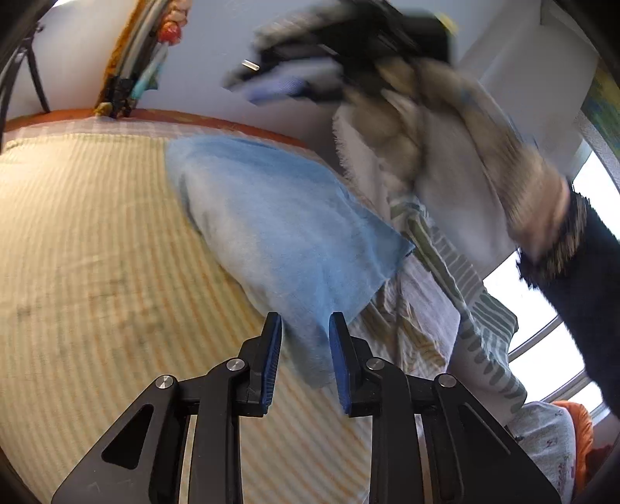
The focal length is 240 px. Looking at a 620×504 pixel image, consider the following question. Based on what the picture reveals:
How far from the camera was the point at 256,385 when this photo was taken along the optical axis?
6.7 centimetres

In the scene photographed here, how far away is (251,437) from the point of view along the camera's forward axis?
0.328 feet

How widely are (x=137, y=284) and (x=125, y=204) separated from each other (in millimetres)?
91

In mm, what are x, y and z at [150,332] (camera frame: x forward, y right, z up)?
(117, -95, -45)

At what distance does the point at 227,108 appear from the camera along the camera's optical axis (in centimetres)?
42.9

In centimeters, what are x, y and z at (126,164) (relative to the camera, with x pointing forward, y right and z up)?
(19.6, -20.1, 10.4)

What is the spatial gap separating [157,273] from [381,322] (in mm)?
236

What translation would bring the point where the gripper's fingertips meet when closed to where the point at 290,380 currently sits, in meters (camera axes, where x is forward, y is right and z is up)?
(0.018, -0.011, -0.051)

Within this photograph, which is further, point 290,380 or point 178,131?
point 178,131

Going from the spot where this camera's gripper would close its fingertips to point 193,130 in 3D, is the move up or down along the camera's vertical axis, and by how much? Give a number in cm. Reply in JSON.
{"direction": "up", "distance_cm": 25.7}

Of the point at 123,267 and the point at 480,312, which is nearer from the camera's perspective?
the point at 123,267

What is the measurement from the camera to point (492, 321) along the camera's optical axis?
752 millimetres

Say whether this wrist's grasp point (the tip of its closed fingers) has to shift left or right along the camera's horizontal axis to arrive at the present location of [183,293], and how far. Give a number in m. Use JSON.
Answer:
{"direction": "left", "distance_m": 0.086}

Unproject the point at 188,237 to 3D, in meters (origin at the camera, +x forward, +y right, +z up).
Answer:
(0.186, -0.101, 0.016)

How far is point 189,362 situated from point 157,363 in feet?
0.065

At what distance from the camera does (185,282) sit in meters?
0.157

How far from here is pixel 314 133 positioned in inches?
26.17

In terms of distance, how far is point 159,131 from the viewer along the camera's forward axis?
0.910 feet

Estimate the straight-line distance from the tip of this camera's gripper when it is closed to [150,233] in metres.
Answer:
0.145

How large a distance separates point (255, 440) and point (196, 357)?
2.38 inches

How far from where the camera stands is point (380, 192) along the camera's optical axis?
574mm

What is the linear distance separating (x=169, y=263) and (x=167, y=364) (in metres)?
0.079

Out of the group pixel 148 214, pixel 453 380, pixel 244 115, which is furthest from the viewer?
pixel 244 115

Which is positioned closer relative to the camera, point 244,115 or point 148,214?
point 148,214

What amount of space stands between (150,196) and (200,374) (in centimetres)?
17.3

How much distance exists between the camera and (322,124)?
0.644 m

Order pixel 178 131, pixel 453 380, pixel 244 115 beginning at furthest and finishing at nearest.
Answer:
1. pixel 244 115
2. pixel 178 131
3. pixel 453 380
